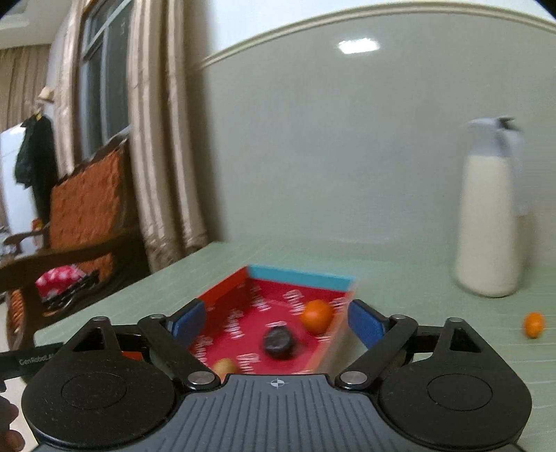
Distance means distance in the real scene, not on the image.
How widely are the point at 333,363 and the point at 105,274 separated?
0.818m

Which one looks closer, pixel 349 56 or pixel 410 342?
pixel 410 342

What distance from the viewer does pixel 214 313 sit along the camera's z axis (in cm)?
32.5

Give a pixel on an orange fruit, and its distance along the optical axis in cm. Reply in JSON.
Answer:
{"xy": [316, 315], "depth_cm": 29.0}

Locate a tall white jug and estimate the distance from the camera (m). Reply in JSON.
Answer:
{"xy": [490, 216], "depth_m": 0.267}

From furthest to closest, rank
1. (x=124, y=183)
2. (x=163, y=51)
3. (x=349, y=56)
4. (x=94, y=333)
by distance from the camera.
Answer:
(x=124, y=183) > (x=163, y=51) > (x=349, y=56) > (x=94, y=333)

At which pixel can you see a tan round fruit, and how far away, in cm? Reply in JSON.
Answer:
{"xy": [224, 367], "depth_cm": 23.1}

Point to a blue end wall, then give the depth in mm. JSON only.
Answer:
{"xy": [299, 275], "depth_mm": 351}

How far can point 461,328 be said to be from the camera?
0.071 m

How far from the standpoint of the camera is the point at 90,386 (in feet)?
0.140

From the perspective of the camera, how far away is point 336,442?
1.45 inches

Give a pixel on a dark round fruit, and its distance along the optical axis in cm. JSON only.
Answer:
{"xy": [278, 342], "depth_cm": 26.3}

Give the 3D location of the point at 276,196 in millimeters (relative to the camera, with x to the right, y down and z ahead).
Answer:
(-2, -102, 622)

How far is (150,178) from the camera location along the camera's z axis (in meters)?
0.632

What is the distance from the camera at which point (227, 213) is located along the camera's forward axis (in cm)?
72.2

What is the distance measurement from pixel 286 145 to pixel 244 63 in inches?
10.23

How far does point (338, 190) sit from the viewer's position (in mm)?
536

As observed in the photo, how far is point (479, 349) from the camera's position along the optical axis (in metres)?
0.060

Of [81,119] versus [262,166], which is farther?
[81,119]

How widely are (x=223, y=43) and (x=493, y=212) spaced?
76.8 cm

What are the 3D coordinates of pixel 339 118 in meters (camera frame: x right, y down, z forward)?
(0.129, -0.250, 0.488)

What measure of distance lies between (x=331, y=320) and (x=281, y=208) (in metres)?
0.377
